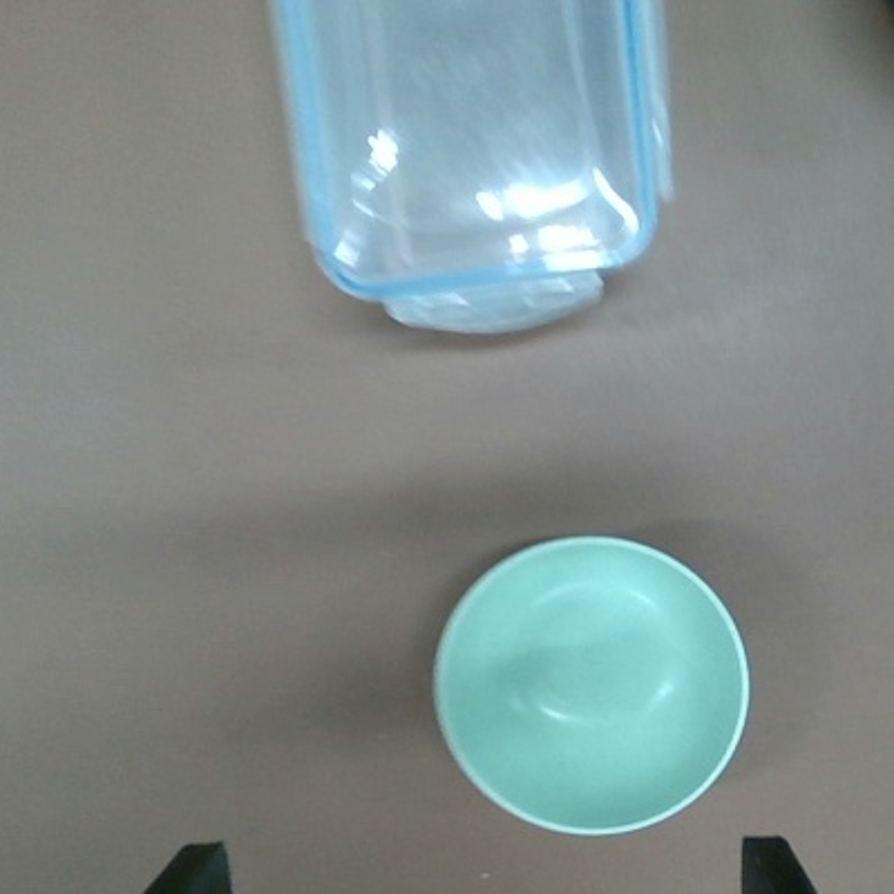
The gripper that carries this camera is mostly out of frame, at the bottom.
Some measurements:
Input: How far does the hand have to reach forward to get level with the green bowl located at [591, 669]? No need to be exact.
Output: Approx. 24 cm.
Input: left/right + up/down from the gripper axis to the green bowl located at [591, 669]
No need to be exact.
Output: Right by 4 cm, then down by 3 cm.
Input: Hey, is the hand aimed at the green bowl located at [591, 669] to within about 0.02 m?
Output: No.
